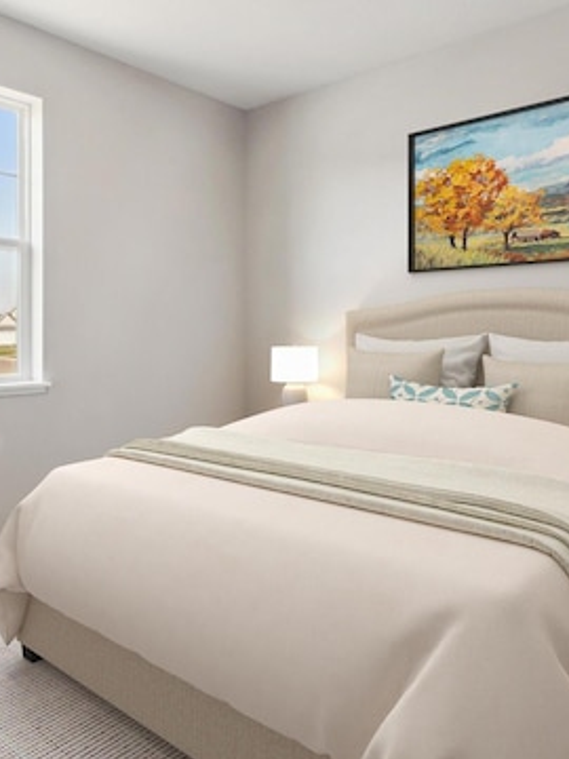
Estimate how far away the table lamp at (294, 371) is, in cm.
373.0
